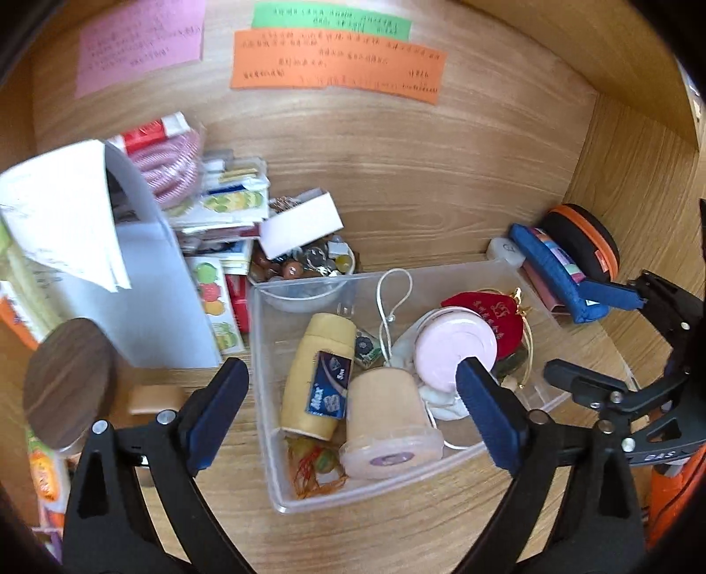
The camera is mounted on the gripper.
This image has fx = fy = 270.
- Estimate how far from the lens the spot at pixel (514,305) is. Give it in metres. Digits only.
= 0.223
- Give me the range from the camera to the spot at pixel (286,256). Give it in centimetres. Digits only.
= 24.6
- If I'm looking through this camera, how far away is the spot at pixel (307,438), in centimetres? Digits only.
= 17.7
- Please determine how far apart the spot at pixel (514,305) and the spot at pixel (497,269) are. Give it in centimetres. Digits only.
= 5.6
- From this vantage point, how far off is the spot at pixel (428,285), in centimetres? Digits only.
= 25.1
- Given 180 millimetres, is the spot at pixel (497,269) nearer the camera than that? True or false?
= False.
